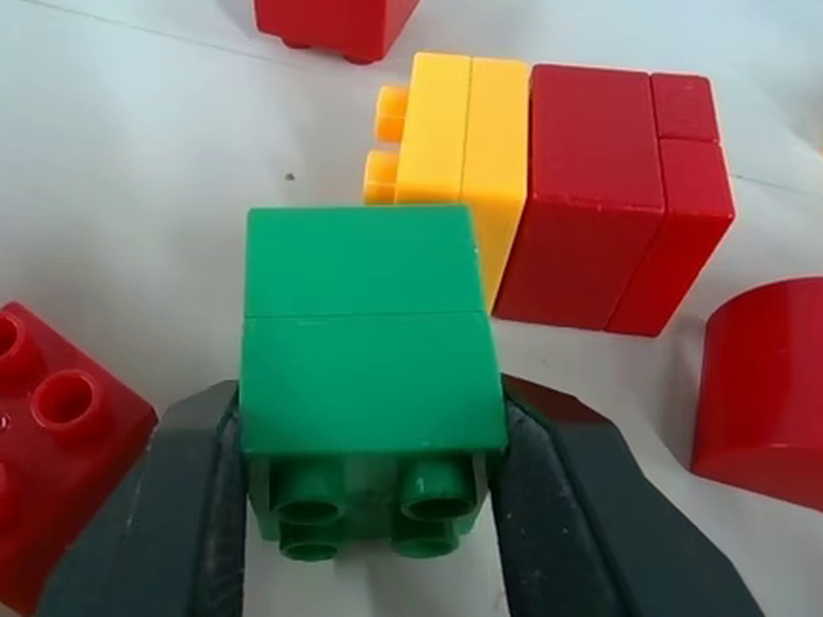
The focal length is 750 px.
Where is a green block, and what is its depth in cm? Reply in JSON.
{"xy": [371, 399], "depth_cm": 8.7}
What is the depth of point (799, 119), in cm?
17.2
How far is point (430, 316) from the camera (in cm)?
9.4
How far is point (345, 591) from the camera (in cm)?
10.8
